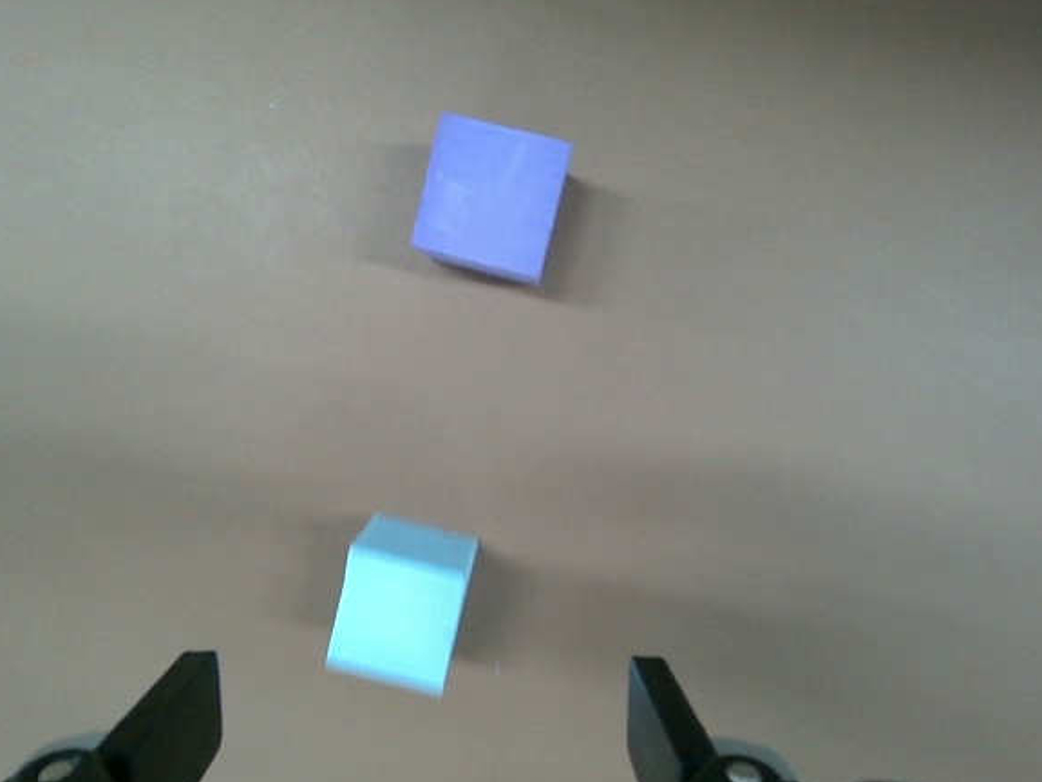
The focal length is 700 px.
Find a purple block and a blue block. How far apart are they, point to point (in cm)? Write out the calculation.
Purple block: pixel (491, 198), depth ≈ 31.6 cm
Blue block: pixel (406, 601), depth ≈ 32.4 cm
Difference in the image plane ≈ 18.8 cm
Depth difference = 32.4 − 31.6 = 0.8 cm
Total distance = √(difference in the image plane² + depth difference²) = √(18.8² + 0.8²) = 18.8 cm
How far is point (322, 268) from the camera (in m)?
0.380
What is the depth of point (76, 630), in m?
0.420
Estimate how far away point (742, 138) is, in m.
0.356
